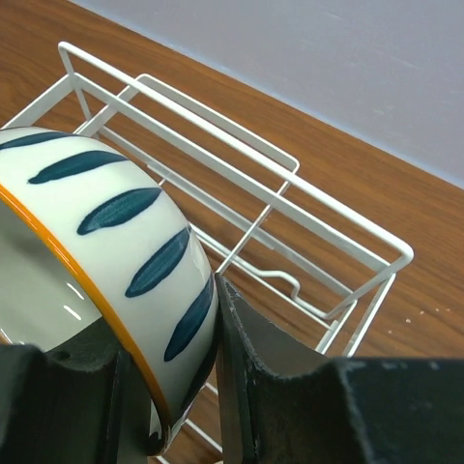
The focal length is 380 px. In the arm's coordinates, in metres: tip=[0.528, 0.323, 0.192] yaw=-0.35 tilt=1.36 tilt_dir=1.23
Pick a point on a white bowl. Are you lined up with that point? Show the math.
White bowl: at (66, 237)
Spot straight below the gripper: (184, 283)
Error right in the image: about -0.020 m
Error up in the image: about -0.018 m (measured in the arm's xy plane; from this camera angle, the point appears above the landing spot)
Image right, in the arm's axes = (cos(yaw), sin(yaw)) = (cos(-0.35), sin(-0.35)) = (0.939, -0.343)
Image up, in the arm's axes = (-sin(yaw), cos(yaw)) = (0.343, 0.939)
Move = error right * image right + error up * image up = -0.020 * (0.939, -0.343) + (-0.018) * (0.343, 0.939) = (-0.025, -0.010) m
New position = tip + move = (0.528, 0.323) + (-0.025, -0.010) = (0.503, 0.313) m
Length of the move = sqrt((-0.025)^2 + (-0.010)^2) = 0.027 m
Lined up (within 0.02 m)? 0.027 >= 0.02, so no
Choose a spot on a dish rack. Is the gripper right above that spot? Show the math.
Dish rack: at (246, 149)
Spot straight below the gripper: (184, 283)
Error right in the image: about 0.032 m
Error up in the image: about 0.085 m
Image right, in the arm's axes = (cos(yaw), sin(yaw)) = (cos(-0.35), sin(-0.35)) = (0.939, -0.343)
Image up, in the arm's axes = (-sin(yaw), cos(yaw)) = (0.343, 0.939)
Move = error right * image right + error up * image up = 0.032 * (0.939, -0.343) + 0.085 * (0.343, 0.939) = (0.059, 0.069) m
New position = tip + move = (0.528, 0.323) + (0.059, 0.069) = (0.587, 0.392) m
Length of the move = sqrt(0.059^2 + 0.069^2) = 0.091 m
Lined up (within 0.02 m)? 0.091 >= 0.02, so no
